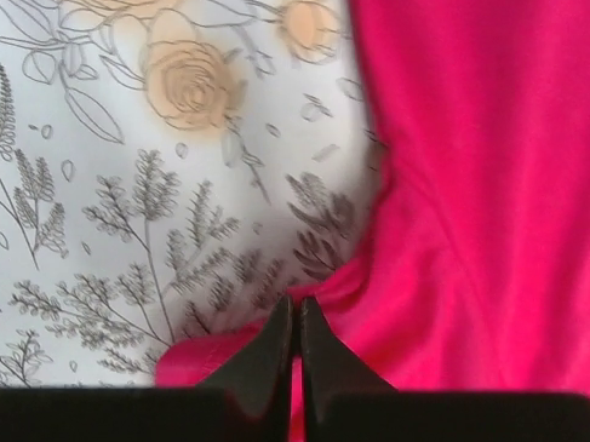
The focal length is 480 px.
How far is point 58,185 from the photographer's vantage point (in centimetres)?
15.5

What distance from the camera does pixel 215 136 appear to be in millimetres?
152

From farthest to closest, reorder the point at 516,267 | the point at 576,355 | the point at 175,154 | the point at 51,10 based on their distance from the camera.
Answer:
the point at 576,355 → the point at 516,267 → the point at 175,154 → the point at 51,10

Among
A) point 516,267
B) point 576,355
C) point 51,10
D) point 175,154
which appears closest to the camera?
point 51,10

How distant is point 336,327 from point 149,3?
125 millimetres

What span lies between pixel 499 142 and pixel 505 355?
0.323ft

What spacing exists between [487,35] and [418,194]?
5.3 centimetres

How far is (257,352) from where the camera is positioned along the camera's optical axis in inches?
3.74

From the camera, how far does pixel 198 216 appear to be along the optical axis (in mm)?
165

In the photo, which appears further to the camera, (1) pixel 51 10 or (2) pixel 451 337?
(2) pixel 451 337

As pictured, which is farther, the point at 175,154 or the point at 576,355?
the point at 576,355

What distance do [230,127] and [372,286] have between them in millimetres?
76

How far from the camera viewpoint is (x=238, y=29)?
138 millimetres

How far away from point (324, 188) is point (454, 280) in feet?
0.211

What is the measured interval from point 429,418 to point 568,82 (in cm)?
15.7

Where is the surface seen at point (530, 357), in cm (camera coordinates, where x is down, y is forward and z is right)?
(6.1, 20.7, 10.5)

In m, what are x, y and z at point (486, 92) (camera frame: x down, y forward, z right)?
(-0.041, 0.153, 0.061)

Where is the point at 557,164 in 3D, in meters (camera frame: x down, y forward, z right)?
(-0.020, 0.167, 0.093)

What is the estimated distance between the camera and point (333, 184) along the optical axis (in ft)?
0.539

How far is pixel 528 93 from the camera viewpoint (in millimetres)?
153

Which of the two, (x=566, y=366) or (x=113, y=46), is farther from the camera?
(x=566, y=366)

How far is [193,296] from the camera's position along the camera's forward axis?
0.181 m

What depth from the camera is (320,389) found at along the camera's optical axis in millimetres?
76
